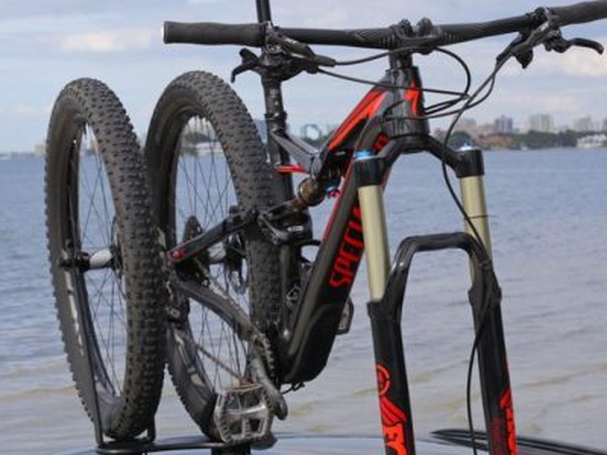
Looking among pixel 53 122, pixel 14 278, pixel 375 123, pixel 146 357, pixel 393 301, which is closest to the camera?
pixel 393 301

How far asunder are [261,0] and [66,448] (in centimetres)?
953

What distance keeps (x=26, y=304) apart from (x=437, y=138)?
2807cm

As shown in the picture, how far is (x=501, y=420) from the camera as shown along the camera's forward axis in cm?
305

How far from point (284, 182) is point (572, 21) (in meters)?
1.47

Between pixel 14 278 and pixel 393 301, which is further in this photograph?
pixel 14 278

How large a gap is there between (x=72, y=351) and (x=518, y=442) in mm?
2550

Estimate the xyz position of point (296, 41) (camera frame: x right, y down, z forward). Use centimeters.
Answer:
(-2, -49, 387)

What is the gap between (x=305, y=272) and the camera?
197 inches

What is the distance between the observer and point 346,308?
461 centimetres

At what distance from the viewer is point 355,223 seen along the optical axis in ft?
13.1

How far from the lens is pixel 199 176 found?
5774 mm

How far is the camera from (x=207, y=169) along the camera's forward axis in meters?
5.66

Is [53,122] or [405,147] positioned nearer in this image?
[405,147]

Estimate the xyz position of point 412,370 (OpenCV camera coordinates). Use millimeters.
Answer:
(1408, 1862, 18749)

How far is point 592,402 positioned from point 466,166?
43.3 feet

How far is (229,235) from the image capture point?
204 inches

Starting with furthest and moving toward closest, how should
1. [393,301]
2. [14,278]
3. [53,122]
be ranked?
[14,278], [53,122], [393,301]

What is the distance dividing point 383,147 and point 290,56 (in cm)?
37

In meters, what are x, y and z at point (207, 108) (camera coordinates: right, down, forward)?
(-0.36, -0.44, 5.40)

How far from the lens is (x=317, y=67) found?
3.93 meters

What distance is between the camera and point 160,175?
5.93 meters

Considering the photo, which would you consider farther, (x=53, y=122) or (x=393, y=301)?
(x=53, y=122)
